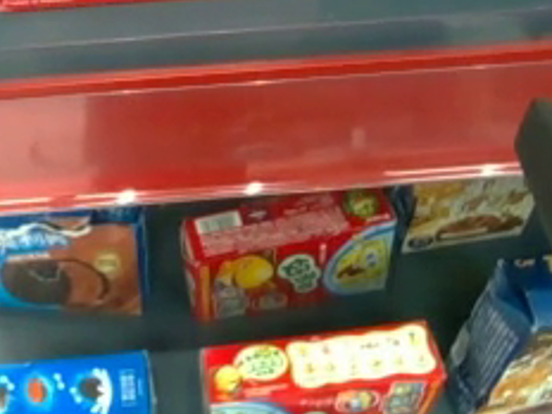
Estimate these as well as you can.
Find the depth of the surface at (191,360).
(a) 44.2 inches
(b) 22.0 inches

b

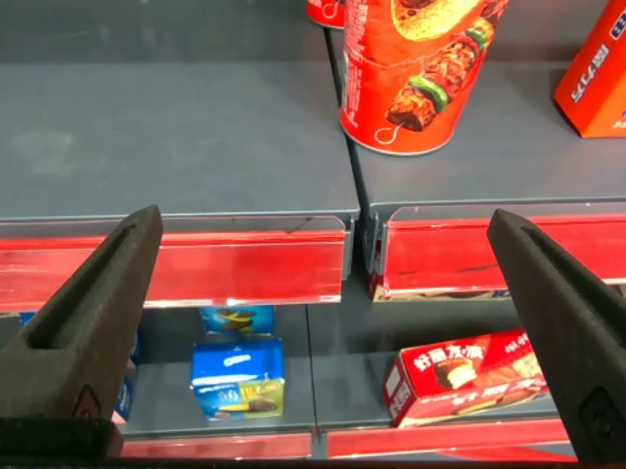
Find the depth of the surface at (215,107).
(a) 5.8 inches
(b) 16.9 inches
(c) 28.9 inches
(d) 9.9 inches

d

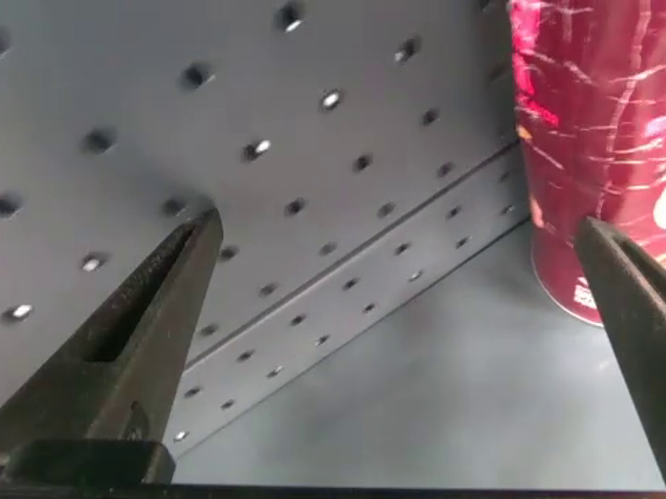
Find the depth of the surface at (439,137).
(a) 9.4 inches
(b) 3.5 inches
(c) 5.7 inches
(d) 15.5 inches

c

